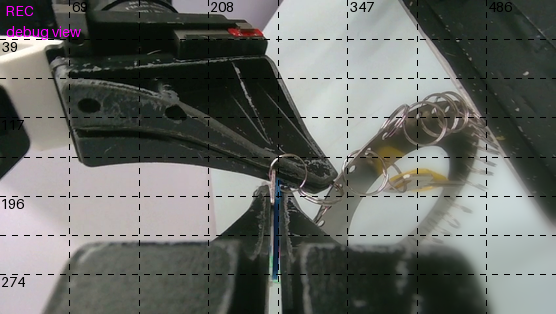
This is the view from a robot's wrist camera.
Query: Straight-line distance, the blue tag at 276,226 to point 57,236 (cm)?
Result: Somewhere around 73 cm.
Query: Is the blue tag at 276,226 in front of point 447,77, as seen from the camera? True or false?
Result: true
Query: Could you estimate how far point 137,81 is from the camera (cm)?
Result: It's about 12 cm away.
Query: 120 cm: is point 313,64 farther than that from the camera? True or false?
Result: false
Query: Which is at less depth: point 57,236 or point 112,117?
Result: Point 112,117, I think.
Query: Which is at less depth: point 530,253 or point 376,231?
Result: The closer one is point 530,253.
